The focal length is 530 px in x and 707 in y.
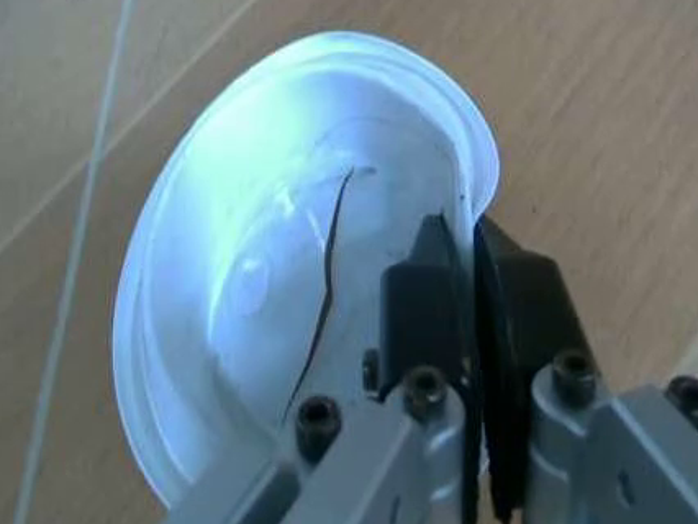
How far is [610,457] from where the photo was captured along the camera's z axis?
0.079 metres

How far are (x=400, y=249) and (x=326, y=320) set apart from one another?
0.083ft

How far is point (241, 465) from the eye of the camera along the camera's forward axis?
3.19 inches

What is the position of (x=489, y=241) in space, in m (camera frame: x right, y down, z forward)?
(0.032, -0.003, 0.118)

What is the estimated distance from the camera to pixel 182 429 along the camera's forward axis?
14.2 centimetres

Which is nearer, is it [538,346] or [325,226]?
[538,346]

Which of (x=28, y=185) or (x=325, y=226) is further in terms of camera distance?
(x=28, y=185)

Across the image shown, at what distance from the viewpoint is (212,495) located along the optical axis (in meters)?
0.077

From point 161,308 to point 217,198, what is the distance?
0.088ft

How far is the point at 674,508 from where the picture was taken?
6.6cm

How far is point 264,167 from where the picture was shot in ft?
0.511

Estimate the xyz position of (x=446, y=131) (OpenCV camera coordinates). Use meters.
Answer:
(0.026, -0.026, 0.142)

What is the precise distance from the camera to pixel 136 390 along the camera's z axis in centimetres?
14.2

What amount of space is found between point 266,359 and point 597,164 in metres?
0.129

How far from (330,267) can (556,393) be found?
0.077 meters

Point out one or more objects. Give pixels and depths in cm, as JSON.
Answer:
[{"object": "white round lid", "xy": [292, 320], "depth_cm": 15.1}]

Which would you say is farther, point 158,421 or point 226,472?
point 158,421

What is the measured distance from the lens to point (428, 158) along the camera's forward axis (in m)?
0.146
